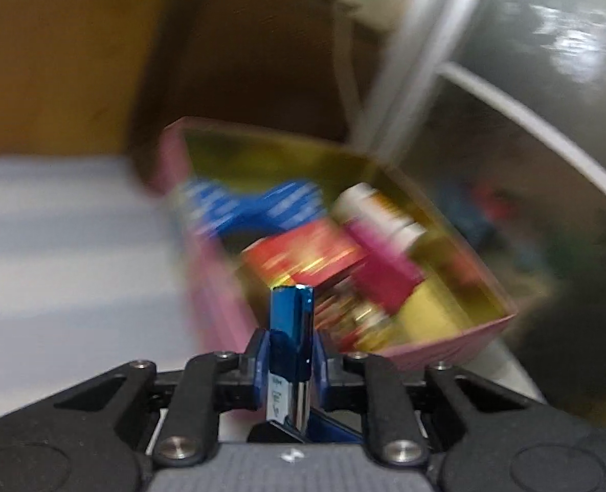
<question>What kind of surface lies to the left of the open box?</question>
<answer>A pale, whitish flat surface</answer>
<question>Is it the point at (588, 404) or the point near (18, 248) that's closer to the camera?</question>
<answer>point near (18, 248)</answer>
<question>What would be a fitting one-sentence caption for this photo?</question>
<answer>A robotic gripper holds a shiny blue item in front of an open pink box of small colorful objects.</answer>
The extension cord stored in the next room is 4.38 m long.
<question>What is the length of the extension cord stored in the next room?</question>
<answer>4.38 m</answer>
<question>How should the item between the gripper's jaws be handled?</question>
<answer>Grip it gently but firmly by its sides so that it neither slips nor gets crushed.</answer>
